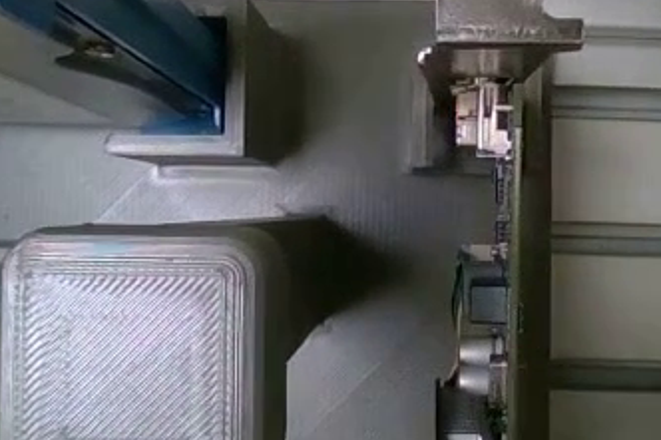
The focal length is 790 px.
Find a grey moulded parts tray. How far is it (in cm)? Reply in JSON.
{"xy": [148, 337], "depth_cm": 7.7}
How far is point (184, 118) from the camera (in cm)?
18.3
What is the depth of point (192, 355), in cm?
7.7
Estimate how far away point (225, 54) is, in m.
0.178
